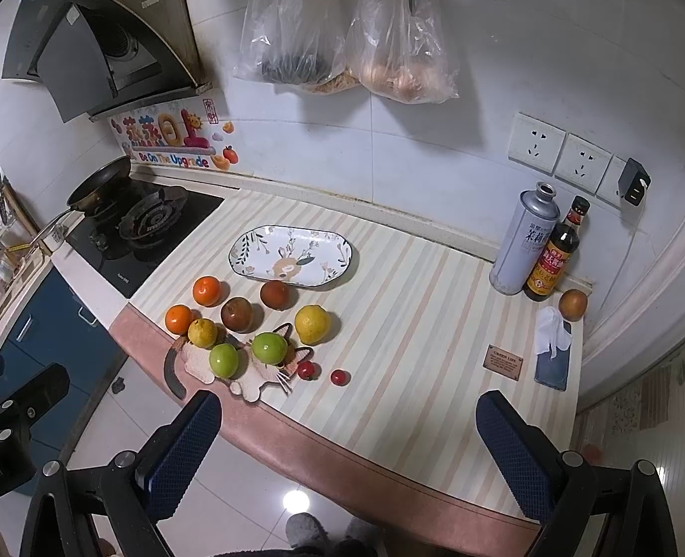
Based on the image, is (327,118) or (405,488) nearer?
(405,488)

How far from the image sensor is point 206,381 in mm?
498

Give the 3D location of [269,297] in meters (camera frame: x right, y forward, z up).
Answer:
(-0.136, 0.559, -0.033)

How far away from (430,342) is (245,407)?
0.340 m

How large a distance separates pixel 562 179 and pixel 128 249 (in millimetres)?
1078

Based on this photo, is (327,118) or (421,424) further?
(327,118)

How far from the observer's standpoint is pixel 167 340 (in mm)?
560

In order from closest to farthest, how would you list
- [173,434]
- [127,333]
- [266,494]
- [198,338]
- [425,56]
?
[173,434] → [425,56] → [198,338] → [127,333] → [266,494]

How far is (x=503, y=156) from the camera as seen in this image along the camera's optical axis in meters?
0.461

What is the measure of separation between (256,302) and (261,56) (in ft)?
1.523

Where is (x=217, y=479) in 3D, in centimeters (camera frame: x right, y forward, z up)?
(-52.5, 99.9, -81.5)

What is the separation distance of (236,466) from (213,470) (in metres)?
0.115

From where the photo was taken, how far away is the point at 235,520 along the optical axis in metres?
0.891

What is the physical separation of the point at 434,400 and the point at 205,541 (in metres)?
1.183

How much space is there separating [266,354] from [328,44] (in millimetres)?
523

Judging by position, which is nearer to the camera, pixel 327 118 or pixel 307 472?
pixel 307 472

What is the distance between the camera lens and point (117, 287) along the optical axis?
667mm

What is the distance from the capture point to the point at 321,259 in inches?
25.77

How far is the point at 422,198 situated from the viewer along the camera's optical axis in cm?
62.5

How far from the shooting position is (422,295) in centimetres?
58.6

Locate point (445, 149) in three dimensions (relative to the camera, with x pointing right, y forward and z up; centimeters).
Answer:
(18.7, 51.4, 24.1)

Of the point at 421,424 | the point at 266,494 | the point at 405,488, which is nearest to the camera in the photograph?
the point at 405,488

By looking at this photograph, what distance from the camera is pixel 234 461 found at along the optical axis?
1.050m
